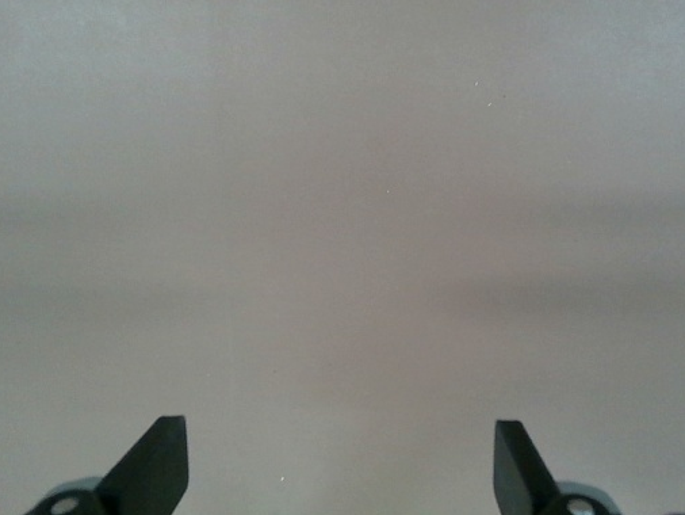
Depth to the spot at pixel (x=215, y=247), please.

54.7 cm

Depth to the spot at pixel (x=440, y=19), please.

46.8 cm

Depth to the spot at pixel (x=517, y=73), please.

47.7 cm

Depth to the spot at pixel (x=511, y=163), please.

50.2 cm

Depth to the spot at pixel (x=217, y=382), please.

59.4 cm

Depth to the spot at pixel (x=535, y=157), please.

49.9 cm

